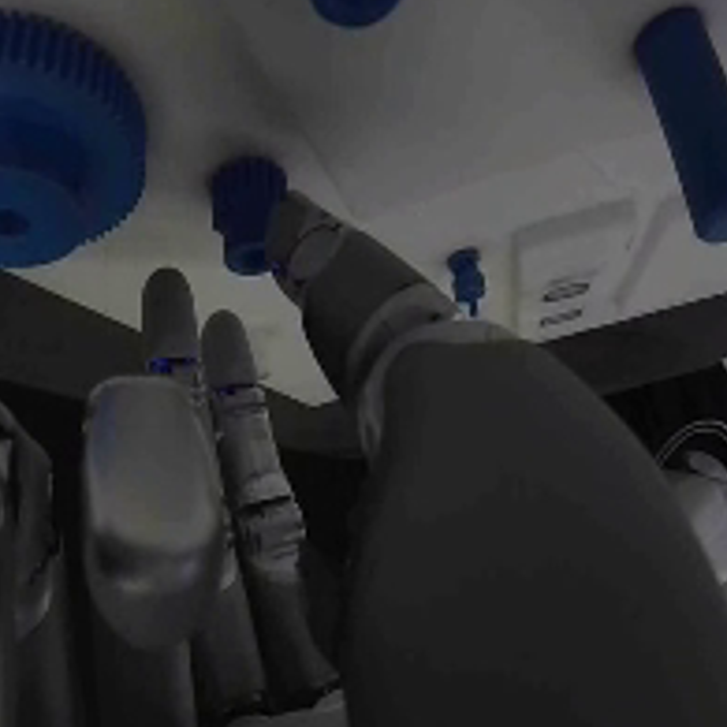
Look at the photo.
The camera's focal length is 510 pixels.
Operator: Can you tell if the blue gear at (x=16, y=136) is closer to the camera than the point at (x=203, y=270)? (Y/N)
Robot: Y
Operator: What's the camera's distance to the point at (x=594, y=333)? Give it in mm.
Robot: 362 mm
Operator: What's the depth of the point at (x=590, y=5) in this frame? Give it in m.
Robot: 0.083 m
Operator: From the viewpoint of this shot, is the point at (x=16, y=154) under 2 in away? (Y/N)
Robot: N
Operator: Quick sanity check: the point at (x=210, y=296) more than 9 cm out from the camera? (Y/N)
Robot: Y
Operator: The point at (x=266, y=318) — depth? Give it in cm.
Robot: 22.6 cm
